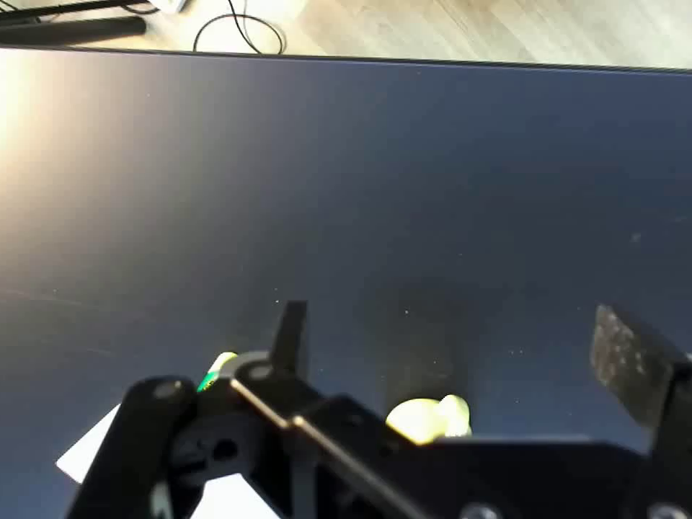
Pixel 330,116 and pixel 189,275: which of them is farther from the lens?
Pixel 189,275.

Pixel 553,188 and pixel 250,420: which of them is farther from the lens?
Pixel 553,188.

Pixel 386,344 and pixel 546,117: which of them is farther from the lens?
Pixel 386,344.

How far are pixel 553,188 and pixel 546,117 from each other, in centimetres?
Approx. 5.4 cm.

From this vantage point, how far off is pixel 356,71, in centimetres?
Approx. 38.7 cm.

